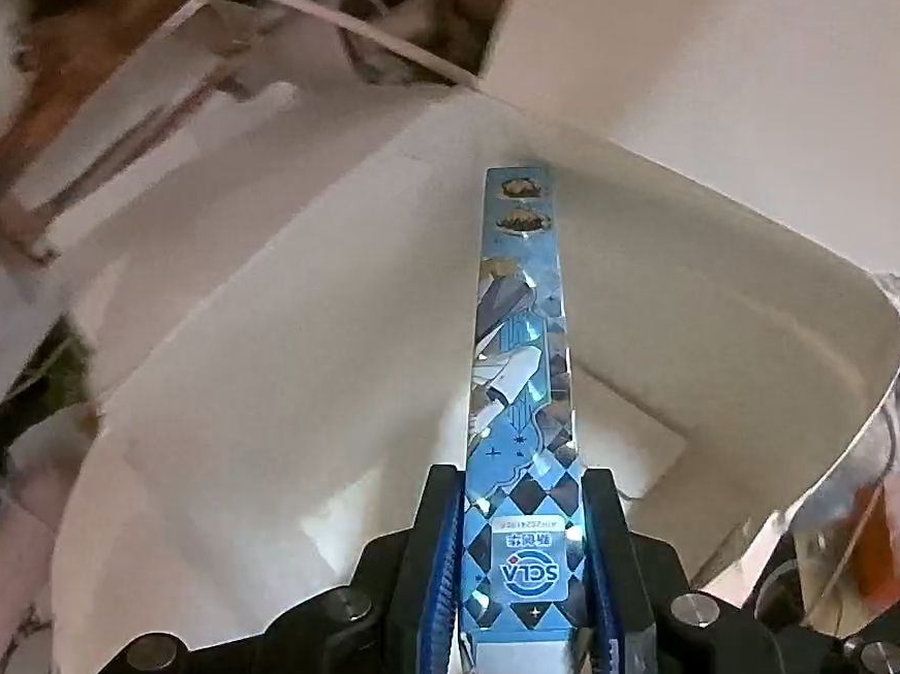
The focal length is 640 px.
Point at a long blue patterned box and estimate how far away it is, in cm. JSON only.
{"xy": [523, 612], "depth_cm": 9.3}
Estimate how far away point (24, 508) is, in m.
0.25
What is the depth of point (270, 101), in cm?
29.3
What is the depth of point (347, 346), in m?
0.21
